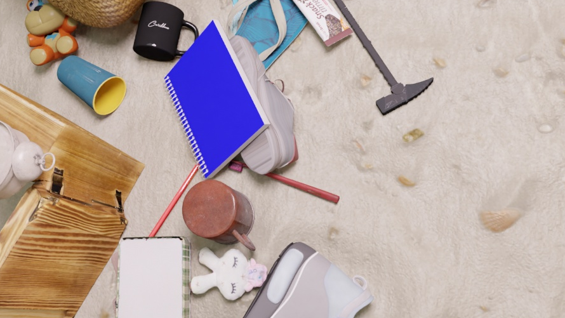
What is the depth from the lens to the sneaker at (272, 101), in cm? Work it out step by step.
Edge pixels: (247, 39), (261, 174)
Actual span parallel to the image plane ≈ 22.4 cm
Span in pixels = √((261 - 247)² + (174 - 39)²) = 136 px
Focal length ≈ 580 px
Depth = focal length · actual span / span in pixels = 580 · 22.4 / 136 = 95.5 cm
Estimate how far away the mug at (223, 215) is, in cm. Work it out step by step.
Edge pixels: (182, 214), (253, 214)
Actual span parallel to the image plane ≈ 11.1 cm
Span in pixels = 253 - 182 = 71 px
Depth = focal length · actual span / span in pixels = 580 · 11.1 / 71 = 90.7 cm
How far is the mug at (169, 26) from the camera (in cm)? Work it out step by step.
Edge pixels: (135, 32), (199, 32)
Actual span parallel to the image plane ≈ 11.6 cm
Span in pixels = 199 - 135 = 64 px
Depth = focal length · actual span / span in pixels = 580 · 11.6 / 64 = 105.1 cm
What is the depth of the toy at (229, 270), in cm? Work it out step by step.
Edge pixels: (192, 278), (266, 278)
Actual span parallel to the image plane ≈ 11.6 cm
Span in pixels = 266 - 192 = 74 px
Depth = focal length · actual span / span in pixels = 580 · 11.6 / 74 = 90.9 cm
